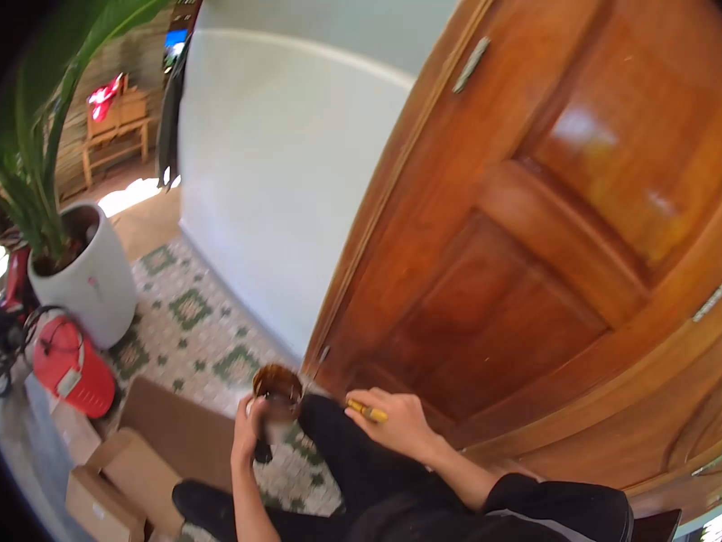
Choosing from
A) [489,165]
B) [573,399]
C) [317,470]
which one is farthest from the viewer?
[317,470]

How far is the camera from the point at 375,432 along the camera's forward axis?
37.4 cm

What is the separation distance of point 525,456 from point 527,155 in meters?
0.907

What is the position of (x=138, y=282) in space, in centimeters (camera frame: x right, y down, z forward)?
(-119.9, 5.2, 112.0)

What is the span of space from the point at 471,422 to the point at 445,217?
2.079 ft

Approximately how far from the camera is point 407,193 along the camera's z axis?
0.493 meters

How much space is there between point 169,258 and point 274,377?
1190 millimetres

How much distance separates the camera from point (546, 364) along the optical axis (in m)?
0.486

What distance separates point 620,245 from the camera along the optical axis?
0.298m

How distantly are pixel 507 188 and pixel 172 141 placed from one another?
1.395 m

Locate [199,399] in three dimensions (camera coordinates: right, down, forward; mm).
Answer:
(-675, 509, 903)

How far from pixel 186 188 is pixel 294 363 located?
958 mm

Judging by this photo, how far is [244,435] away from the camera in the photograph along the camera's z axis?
43.4 centimetres

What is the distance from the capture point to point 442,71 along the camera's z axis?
341mm

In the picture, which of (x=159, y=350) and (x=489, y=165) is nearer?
(x=489, y=165)

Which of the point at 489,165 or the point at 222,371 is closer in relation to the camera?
the point at 489,165

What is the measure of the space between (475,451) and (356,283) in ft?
2.311

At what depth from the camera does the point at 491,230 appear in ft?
1.437

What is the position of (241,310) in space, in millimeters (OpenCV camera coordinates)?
(-573, 184, 1229)

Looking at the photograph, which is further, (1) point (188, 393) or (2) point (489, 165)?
(1) point (188, 393)

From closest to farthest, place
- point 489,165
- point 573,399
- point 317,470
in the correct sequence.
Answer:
1. point 489,165
2. point 573,399
3. point 317,470

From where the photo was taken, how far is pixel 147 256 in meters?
1.240

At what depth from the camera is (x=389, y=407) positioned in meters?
0.369
